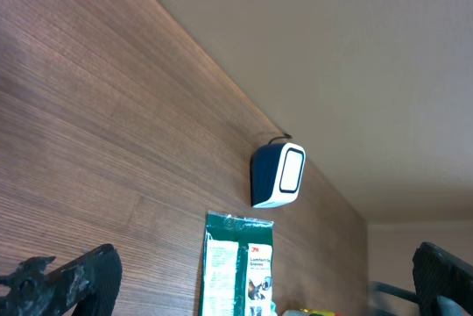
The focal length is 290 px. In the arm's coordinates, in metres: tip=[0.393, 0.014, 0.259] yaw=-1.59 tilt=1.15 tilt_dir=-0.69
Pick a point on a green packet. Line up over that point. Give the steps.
Green packet: pixel (237, 240)
Spot straight below the gripper: (10, 255)
Gap right in the image ≈ 0.274 m
Gap up in the image ≈ 0.028 m
Image right, in the arm's axes = (cos(yaw), sin(yaw)) = (cos(-1.59), sin(-1.59)) = (-0.019, -1.000)
Image up, in the arm's axes = (-sin(yaw), cos(yaw)) = (1.000, -0.019)
Move = gap right × image right + gap up × image up = 0.274 × (-0.019, -1.000) + 0.028 × (1.000, -0.019) = (0.023, -0.275) m
New position = tip + move = (0.393, 0.014) + (0.023, -0.275) = (0.416, -0.261) m
Distance to move = √(0.023² + (-0.275)²) = 0.276 m
Lined up before the move (within 0.02 m)? 0.276 ≥ 0.02, so no
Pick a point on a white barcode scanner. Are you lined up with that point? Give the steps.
White barcode scanner: pixel (278, 158)
Spot straight below the gripper: (10, 255)
Gap right in the image ≈ 0.315 m
Gap up in the image ≈ 0.168 m
Image right, in the arm's axes = (cos(yaw), sin(yaw)) = (cos(-1.59), sin(-1.59)) = (-0.019, -1.000)
Image up, in the arm's axes = (-sin(yaw), cos(yaw)) = (1.000, -0.019)
Move = gap right × image right + gap up × image up = 0.315 × (-0.019, -1.000) + 0.168 × (1.000, -0.019) = (0.162, -0.318) m
New position = tip + move = (0.393, 0.014) + (0.162, -0.318) = (0.555, -0.304) m
Distance to move = √(0.162² + (-0.318)²) = 0.357 m
Lined up (within 0.02 m)? 0.357 ≥ 0.02, so no
